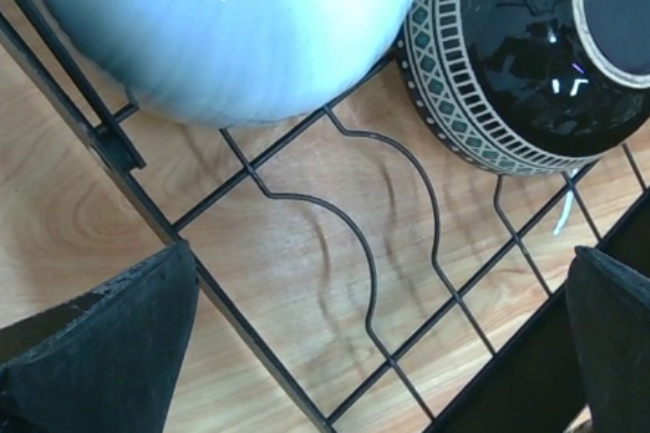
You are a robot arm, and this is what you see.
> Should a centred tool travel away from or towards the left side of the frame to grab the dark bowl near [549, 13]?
away from
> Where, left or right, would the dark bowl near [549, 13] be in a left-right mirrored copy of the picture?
left
